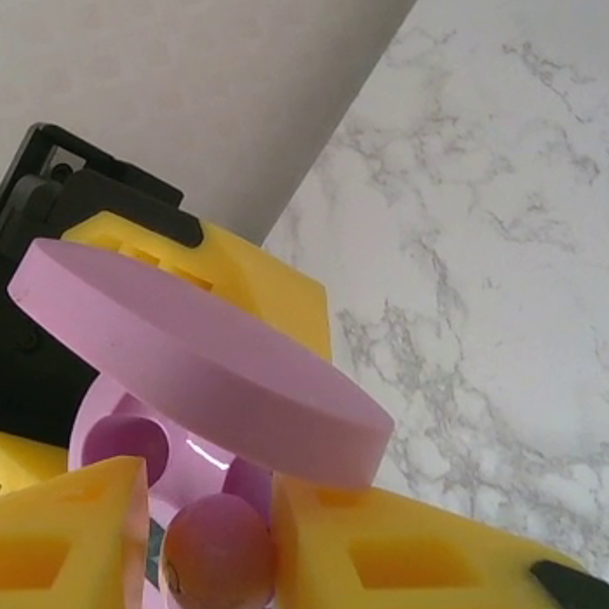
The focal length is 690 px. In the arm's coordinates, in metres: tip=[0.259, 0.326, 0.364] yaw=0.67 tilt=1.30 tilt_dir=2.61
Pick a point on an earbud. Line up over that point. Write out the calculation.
Earbud: pixel (218, 557)
Spot straight below the gripper: (211, 488)
Gap right in the image: about 0.004 m
Gap up in the image: about -0.010 m
Image right, in the arm's axes = (cos(yaw), sin(yaw)) = (cos(0.67), sin(0.67)) = (0.784, 0.621)
Image up, in the arm's axes = (-sin(yaw), cos(yaw)) = (-0.621, 0.784)
Move = gap right * image right + gap up * image up = 0.004 * (0.784, 0.621) + (-0.010) * (-0.621, 0.784) = (0.009, -0.005) m
Goal = tip + move = (0.259, 0.326) + (0.009, -0.005) = (0.268, 0.321) m
Distance to move = sqrt(0.009^2 + (-0.005)^2) = 0.010 m
Lined up to begin with (within 0.02 m)? 0.010 < 0.02, so yes
